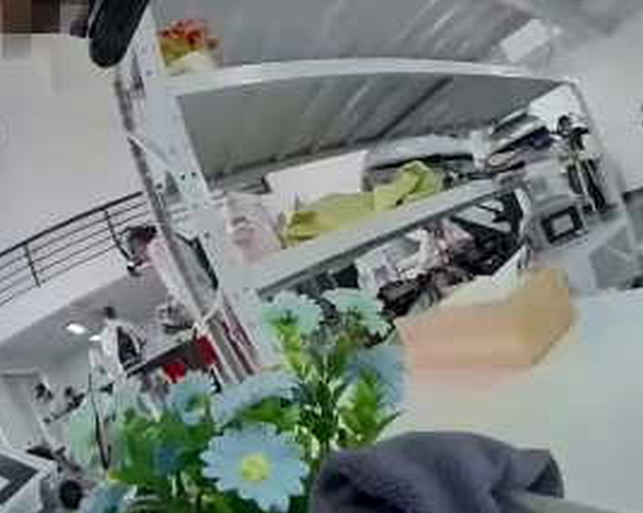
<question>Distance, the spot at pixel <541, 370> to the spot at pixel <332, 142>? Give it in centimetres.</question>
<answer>140.0</answer>
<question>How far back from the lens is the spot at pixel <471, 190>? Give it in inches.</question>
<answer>40.2</answer>
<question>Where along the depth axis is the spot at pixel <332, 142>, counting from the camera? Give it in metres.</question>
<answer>1.560</answer>
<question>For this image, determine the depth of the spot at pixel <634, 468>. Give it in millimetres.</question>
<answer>132</answer>
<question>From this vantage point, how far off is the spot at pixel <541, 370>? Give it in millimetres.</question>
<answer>303</answer>
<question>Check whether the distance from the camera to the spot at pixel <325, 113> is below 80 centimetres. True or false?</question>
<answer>False</answer>
